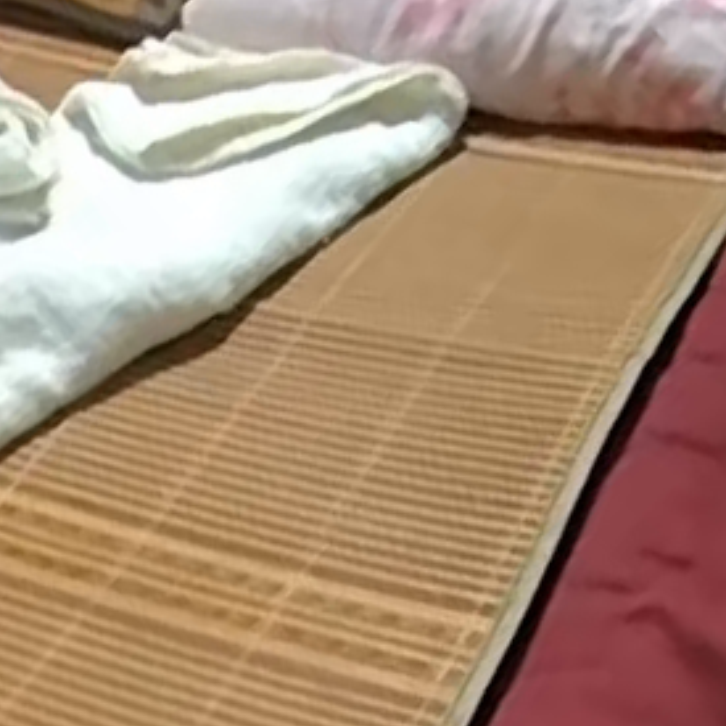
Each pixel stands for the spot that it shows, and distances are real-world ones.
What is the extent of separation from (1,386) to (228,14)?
0.28m

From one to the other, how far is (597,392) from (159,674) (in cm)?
20.7

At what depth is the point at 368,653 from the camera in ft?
2.03

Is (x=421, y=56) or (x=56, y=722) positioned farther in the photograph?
(x=421, y=56)

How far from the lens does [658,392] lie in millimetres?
701

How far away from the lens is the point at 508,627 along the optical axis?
2.006 feet

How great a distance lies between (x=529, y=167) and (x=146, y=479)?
10.41 inches

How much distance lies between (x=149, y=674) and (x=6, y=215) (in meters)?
0.27

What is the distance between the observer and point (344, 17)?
88.6cm

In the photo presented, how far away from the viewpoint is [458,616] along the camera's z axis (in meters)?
0.62

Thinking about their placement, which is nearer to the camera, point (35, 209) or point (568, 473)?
point (568, 473)

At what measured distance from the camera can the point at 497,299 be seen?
0.75m

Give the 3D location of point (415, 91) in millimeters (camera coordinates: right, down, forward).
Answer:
(27, -138, 870)

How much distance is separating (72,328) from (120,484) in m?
0.07

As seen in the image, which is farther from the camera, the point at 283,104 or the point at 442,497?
the point at 283,104

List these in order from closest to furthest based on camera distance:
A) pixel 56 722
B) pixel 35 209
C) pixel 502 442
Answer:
pixel 56 722, pixel 502 442, pixel 35 209

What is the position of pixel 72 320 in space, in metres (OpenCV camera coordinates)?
(-0.124, -0.018, 0.739)

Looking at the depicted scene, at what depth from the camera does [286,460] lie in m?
0.70

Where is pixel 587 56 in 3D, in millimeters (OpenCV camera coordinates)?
(112, -153, 860)

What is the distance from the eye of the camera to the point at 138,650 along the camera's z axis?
63.5 centimetres

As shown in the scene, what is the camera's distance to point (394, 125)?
87.4 centimetres

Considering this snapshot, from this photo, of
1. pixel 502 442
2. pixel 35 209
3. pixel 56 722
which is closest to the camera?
pixel 56 722

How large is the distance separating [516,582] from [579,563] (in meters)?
0.03
